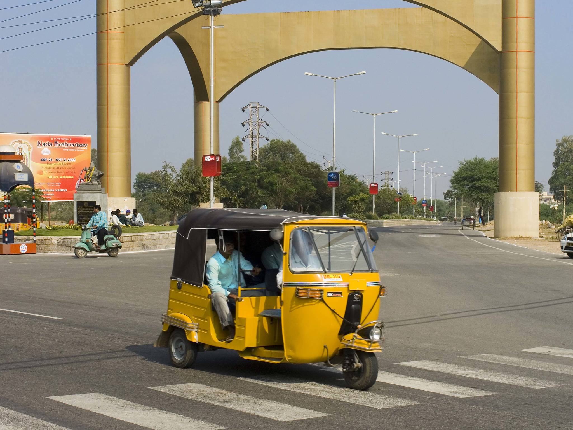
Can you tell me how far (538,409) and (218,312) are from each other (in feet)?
11.3

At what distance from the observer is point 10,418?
240 inches

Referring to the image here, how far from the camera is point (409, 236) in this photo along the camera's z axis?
149 ft

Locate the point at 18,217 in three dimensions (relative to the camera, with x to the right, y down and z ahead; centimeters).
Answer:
(-1397, 14, 3719)

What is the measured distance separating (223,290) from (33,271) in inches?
598

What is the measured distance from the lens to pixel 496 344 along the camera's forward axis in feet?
34.0

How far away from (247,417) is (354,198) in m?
71.7

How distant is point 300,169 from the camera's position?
7938cm

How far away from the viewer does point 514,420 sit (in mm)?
6195

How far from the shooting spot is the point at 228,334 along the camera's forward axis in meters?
8.12

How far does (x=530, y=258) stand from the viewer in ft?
90.5

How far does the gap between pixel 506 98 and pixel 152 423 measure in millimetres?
40913

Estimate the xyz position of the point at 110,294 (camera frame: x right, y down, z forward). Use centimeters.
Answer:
(-392, 177, 1596)

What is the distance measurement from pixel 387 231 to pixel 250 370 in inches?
1740

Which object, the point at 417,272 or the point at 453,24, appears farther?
the point at 453,24

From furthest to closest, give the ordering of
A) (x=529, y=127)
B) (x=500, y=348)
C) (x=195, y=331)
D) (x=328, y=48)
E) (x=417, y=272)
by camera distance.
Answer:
(x=328, y=48)
(x=529, y=127)
(x=417, y=272)
(x=500, y=348)
(x=195, y=331)

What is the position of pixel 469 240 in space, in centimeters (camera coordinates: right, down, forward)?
(1073, 150, 4194)

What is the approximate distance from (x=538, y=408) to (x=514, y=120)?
3868 centimetres

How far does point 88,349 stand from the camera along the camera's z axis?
9.48 metres

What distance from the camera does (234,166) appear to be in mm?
77250

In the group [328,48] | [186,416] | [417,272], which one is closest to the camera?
[186,416]

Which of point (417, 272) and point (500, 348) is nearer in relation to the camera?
point (500, 348)

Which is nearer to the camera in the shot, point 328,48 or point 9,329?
point 9,329
